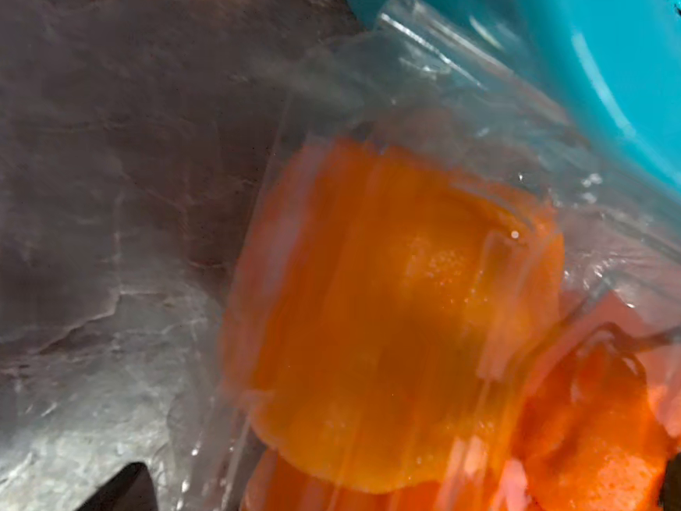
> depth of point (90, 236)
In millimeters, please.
124 mm.
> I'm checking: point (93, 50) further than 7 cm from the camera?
Yes.
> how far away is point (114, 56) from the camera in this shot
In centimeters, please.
11.7 cm.
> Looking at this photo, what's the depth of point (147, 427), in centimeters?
13.9 cm.
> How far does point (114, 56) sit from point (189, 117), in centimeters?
1.9 cm.
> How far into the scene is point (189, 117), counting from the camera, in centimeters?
12.7 cm.
